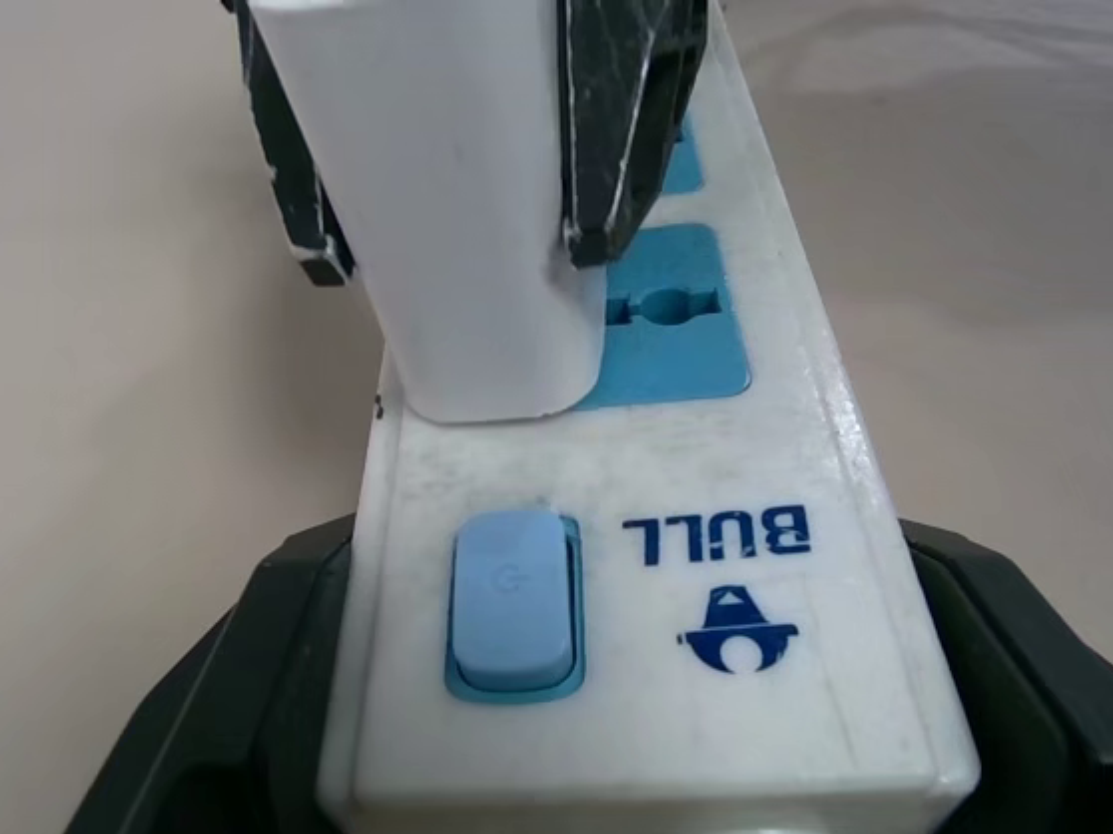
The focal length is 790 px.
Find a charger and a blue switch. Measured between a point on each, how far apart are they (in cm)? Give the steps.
Charger: pixel (445, 218), depth ≈ 7.1 cm
Blue switch: pixel (509, 597), depth ≈ 7.5 cm
Gap across the image ≈ 3.5 cm
Depth gap = 7.5 - 7.1 = 0.4 cm
Straight-line distance = √(gap across the image² + depth gap²) = √(3.5² + 0.4²) = 3.5 cm
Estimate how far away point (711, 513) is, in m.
0.081
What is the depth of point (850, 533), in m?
0.078
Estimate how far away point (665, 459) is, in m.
0.086
